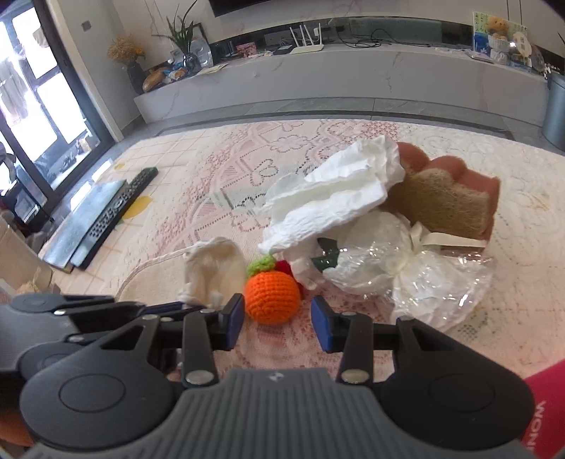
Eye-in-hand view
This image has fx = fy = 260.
Query: Distance of the surface at column 82, row 190 relative to the surface at column 440, row 137? Report lengths in cm. Reply in plain English.
Result: Straight line: 234.5 cm.
Query: closer to camera: the surface at column 82, row 190 or the surface at column 297, row 165? Reply in plain English.
Result: The surface at column 297, row 165, by the look of it.
Query: Tell me the distance from the viewpoint to the surface at column 359, row 320. Report lengths in cm. Reply in plain English.
Result: That's 9.1 cm.
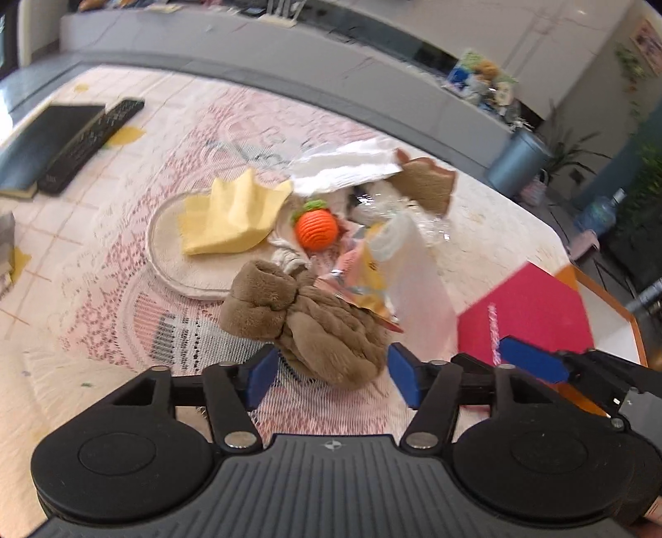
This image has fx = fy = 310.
Query: Distance of the surface at column 140, row 96 relative to the surface at column 514, row 158? Report lengths in cm. Reply in plain English.
Result: Straight line: 174.1 cm.
Query: closer to camera: the surface at column 140, row 96 or the surface at column 514, row 158? Reply in plain English.
Result: The surface at column 140, row 96, by the look of it.
Query: Tell me the distance from the viewpoint to the surface at column 133, row 258. Report lengths in cm. Reply in plain English.
Result: That's 24.9 cm.
